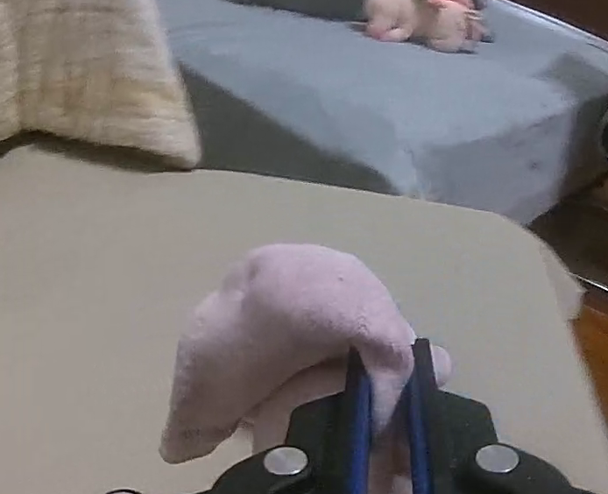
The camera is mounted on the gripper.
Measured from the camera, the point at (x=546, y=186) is 120.7 centimeters away.
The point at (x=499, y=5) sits 205.3 centimeters from the camera.
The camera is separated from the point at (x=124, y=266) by 38.0 centimeters.
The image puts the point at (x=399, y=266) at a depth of 42.4 centimeters.
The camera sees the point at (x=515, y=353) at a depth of 36.1 centimeters.
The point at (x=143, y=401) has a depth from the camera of 29.3 centimeters.
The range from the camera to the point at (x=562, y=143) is 117.9 centimeters.
